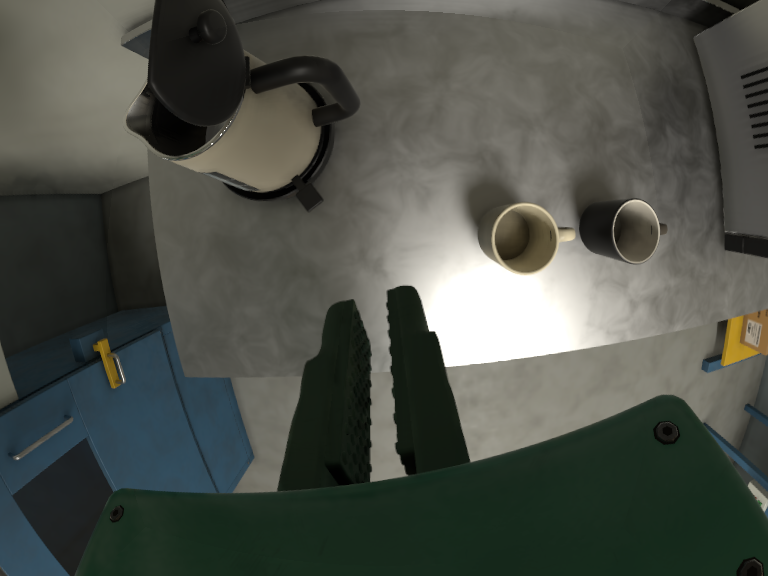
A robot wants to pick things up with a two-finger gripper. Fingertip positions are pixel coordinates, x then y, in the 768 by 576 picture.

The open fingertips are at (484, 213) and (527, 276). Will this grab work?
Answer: Yes

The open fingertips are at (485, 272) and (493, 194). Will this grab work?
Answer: No

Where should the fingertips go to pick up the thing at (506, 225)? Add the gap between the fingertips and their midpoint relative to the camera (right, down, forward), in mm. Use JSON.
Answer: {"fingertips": [[497, 267], [509, 201]], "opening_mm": 90, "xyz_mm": [159, -72, 448]}

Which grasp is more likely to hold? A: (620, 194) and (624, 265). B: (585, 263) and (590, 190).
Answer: A

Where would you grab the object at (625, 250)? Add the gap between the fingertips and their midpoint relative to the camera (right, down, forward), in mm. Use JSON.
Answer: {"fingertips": [[621, 265], [624, 194]], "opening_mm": 90, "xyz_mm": [303, -73, 372]}

